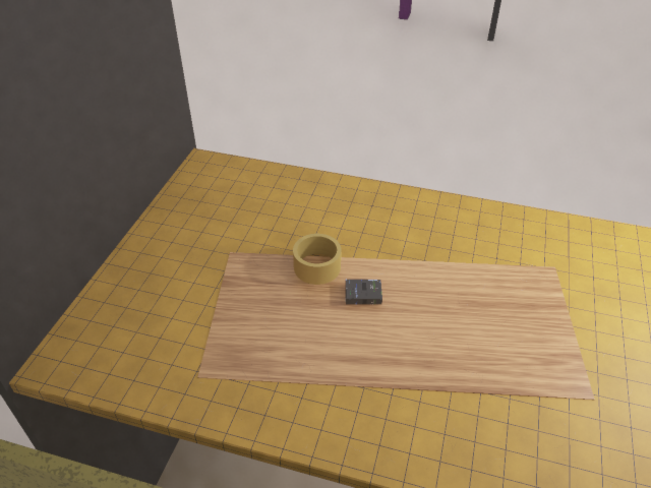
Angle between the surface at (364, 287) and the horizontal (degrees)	0
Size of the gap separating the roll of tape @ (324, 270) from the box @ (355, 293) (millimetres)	26
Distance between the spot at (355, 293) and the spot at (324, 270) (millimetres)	71
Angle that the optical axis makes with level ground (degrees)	43
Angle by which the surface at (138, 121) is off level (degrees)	90
